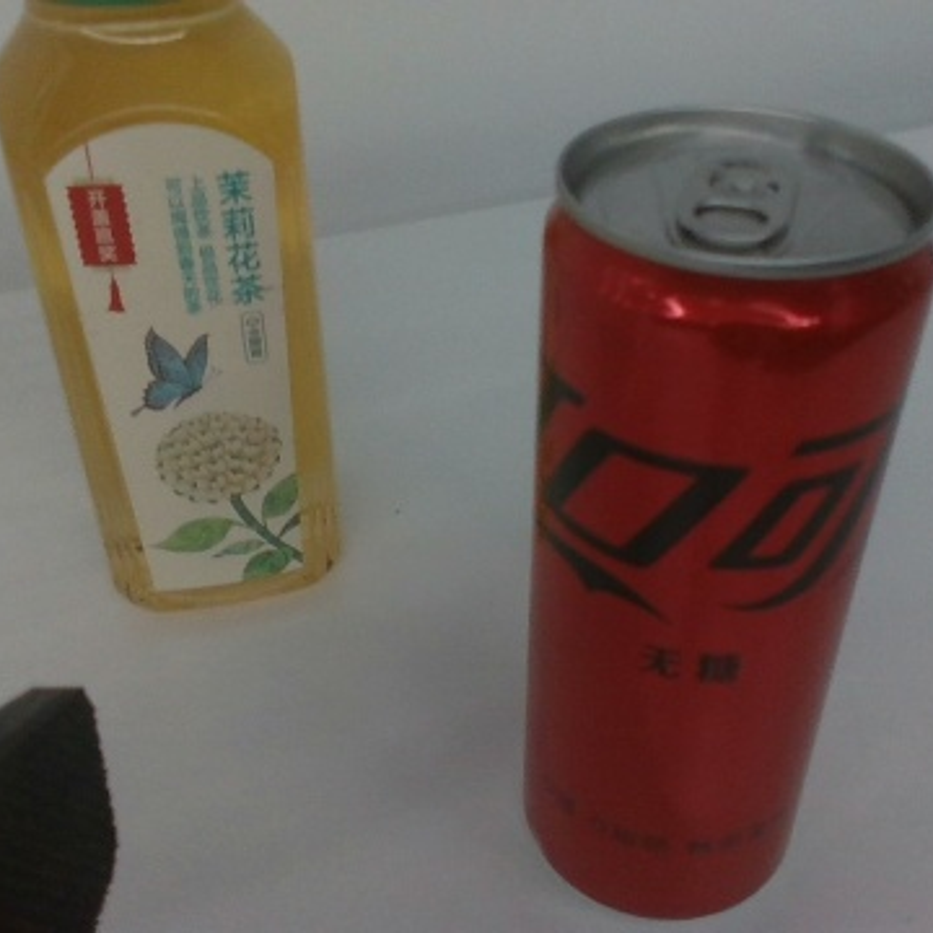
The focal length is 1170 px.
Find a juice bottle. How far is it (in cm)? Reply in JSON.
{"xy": [141, 86], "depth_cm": 22.4}
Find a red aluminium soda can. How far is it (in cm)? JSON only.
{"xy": [739, 260], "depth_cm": 14.7}
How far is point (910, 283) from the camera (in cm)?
16.2
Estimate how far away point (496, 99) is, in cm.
52.1
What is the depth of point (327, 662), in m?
0.29
